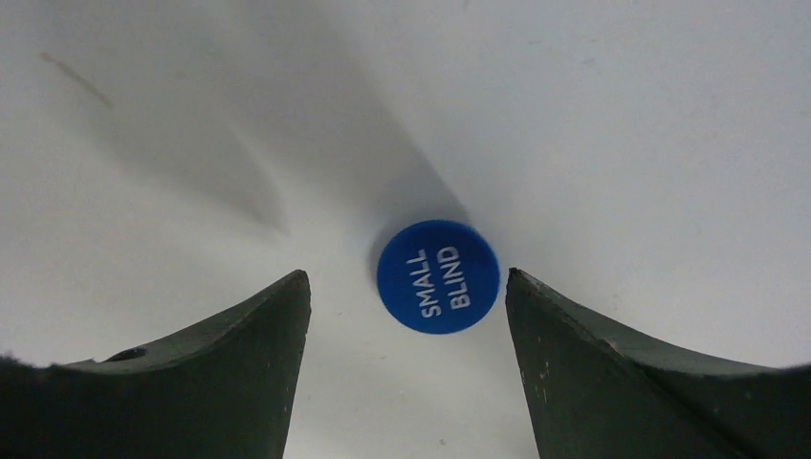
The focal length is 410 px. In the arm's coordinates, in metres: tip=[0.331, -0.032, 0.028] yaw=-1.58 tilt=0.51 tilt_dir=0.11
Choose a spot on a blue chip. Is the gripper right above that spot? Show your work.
Blue chip: pixel (437, 265)
Spot straight below the gripper: (409, 264)
Offset right in the picture ≈ 0.010 m
Offset up in the picture ≈ -0.001 m
Picture right, in the arm's axes = (cos(yaw), sin(yaw)) = (cos(-1.58), sin(-1.58)) = (-0.009, -1.000)
Picture up, in the arm's axes = (-sin(yaw), cos(yaw)) = (1.000, -0.009)
Move = offset right × picture right + offset up × picture up = 0.010 × (-0.009, -1.000) + (-0.001) × (1.000, -0.009) = (-0.001, -0.010) m
New position = tip + move = (0.331, -0.032) + (-0.001, -0.010) = (0.330, -0.042) m
Distance to move = √((-0.001)² + (-0.010)²) = 0.010 m
Lined up (within 0.02 m)? 0.010 < 0.02, so yes
